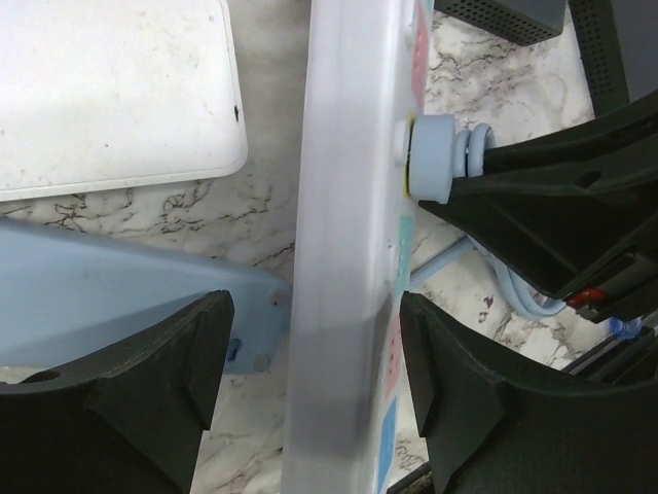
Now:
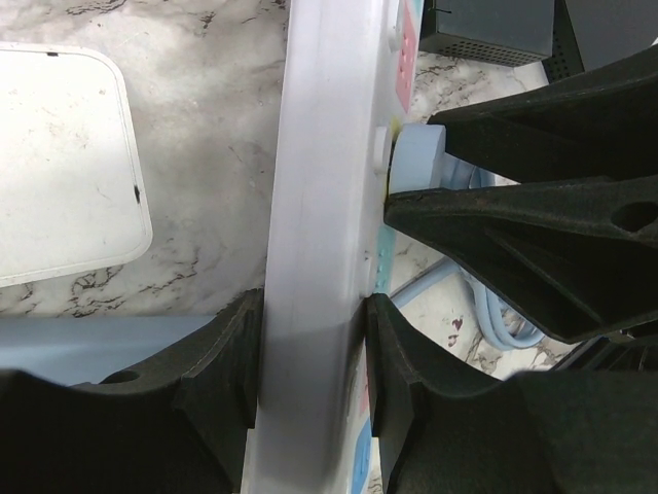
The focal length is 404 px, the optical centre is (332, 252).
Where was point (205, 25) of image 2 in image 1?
out of view
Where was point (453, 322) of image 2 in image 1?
[485, 300]
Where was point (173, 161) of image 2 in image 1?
[259, 103]
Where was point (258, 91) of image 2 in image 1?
hidden
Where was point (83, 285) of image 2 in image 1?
[173, 204]
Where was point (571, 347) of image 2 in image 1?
[593, 345]
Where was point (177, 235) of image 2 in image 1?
[255, 171]
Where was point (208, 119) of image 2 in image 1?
[291, 71]
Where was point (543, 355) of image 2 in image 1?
[566, 348]
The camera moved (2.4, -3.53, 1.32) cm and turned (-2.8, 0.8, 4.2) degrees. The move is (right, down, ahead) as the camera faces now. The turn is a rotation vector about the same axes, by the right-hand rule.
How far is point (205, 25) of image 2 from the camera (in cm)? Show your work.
Same point in image 1: out of view, so can't triangulate
Depth ≈ 16.1 cm
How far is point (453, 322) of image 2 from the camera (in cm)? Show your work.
Same point in image 1: (485, 300)
Lens distortion: small
Corrected for the turn = (485, 300) rotated by (2.8, -0.8, -4.2) degrees = (480, 269)
Parallax in y = 269 − 322 = -53 px
Pixels from centre = 269 − 252 = 17 px
Depth = (focal length × move down − pixels from centre × move ahead) / parallax = (404 × (-3.53) − 17 × 1.32) / (-53) = (-1426.12 − 22.44) / (-53) = -1448.56 / (-53) = 27.3 cm
